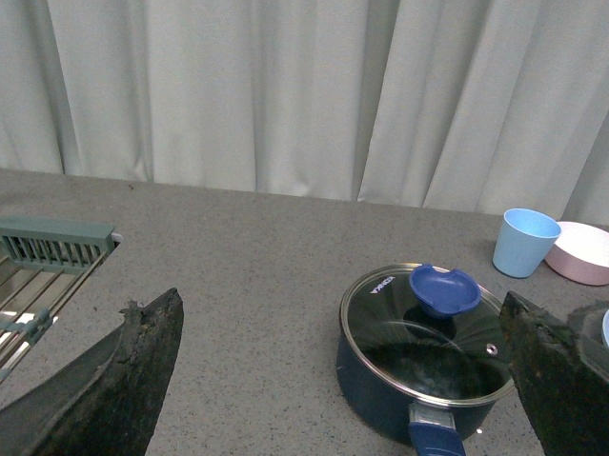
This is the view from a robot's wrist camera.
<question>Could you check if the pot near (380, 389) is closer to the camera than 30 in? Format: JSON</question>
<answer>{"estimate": true}</answer>
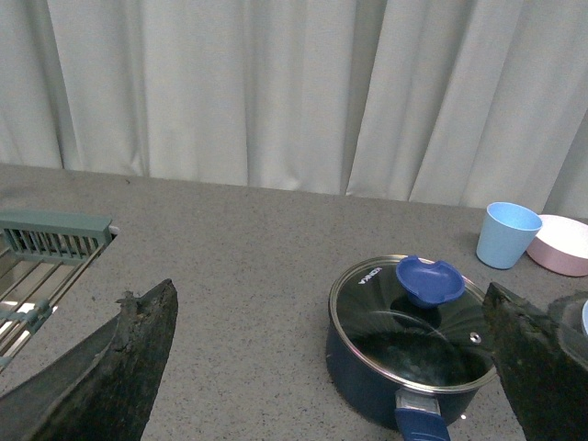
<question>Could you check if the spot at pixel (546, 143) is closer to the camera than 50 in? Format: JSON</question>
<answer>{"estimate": true}</answer>
